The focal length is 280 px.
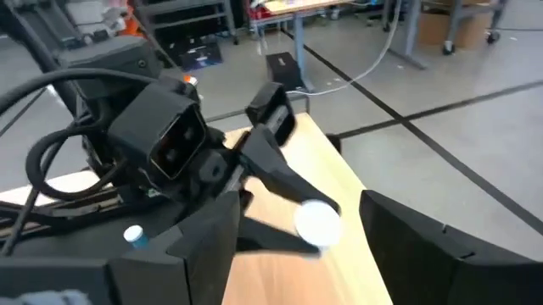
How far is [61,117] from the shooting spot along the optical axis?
2771mm

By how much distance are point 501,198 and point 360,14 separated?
383.8 centimetres

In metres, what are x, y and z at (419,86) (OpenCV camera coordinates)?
(1.323, -0.607, 2.453)

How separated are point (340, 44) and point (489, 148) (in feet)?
7.425

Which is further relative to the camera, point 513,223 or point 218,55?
point 218,55

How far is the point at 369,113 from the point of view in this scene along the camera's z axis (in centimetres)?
222.3

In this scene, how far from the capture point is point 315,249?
0.541 feet

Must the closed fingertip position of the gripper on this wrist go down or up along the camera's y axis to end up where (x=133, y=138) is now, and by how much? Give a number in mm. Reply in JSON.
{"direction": "up", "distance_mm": 28}

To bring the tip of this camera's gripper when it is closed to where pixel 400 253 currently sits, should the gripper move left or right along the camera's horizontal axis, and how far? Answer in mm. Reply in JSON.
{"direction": "right", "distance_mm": 26}

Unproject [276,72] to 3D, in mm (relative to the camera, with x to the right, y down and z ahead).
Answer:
(34, -791, 2652)

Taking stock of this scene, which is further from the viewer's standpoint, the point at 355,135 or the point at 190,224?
the point at 355,135

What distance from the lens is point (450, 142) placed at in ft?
6.036

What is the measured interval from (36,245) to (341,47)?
3504 mm

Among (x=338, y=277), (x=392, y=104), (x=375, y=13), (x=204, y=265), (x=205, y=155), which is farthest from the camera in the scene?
(x=375, y=13)

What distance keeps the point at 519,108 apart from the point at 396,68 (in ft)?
3.609

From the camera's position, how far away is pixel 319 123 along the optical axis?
2.208 m

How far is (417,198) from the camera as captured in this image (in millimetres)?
1520

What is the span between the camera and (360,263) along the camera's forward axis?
0.260m

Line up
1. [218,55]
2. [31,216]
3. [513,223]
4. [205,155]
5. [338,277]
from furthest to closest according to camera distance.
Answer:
[218,55] > [513,223] > [31,216] > [338,277] > [205,155]

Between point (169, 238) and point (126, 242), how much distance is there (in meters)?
0.504

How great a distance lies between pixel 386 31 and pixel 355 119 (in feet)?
7.067

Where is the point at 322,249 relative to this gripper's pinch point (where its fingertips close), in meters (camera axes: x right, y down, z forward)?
(0.020, 0.039, 0.055)

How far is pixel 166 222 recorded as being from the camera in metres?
0.513

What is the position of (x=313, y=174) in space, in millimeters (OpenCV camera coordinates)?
(54, 26, 361)

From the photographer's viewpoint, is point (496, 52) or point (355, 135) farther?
point (496, 52)

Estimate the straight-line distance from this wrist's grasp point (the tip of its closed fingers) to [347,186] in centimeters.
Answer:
24.4

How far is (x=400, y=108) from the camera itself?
2.218 meters
